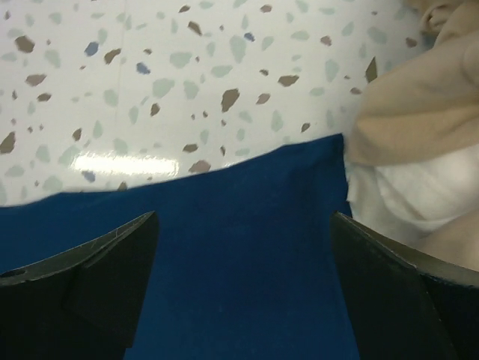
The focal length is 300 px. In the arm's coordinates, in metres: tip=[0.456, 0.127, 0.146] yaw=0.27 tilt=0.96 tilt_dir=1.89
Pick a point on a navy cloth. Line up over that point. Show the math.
Navy cloth: pixel (243, 288)
Where the gripper would land: (253, 215)
Gap right in the picture ~ -0.009 m
Gap up in the picture ~ -0.067 m
Picture right, in the arm's axes = (cos(yaw), sin(yaw)) = (cos(0.27), sin(0.27)) = (0.964, 0.267)
Picture up, in the arm's axes = (-sin(yaw), cos(yaw)) = (-0.267, 0.964)
Move = gap right * picture right + gap up * picture up = -0.009 * (0.964, 0.267) + (-0.067) * (-0.267, 0.964) = (0.009, -0.067) m
Goal = tip + move = (0.456, 0.127) + (0.009, -0.067) = (0.465, 0.060) m
Length of the move = sqrt(0.009**2 + (-0.067)**2) = 0.068 m
Lined up before moving (within 0.02 m)? 0.068 >= 0.02, so no
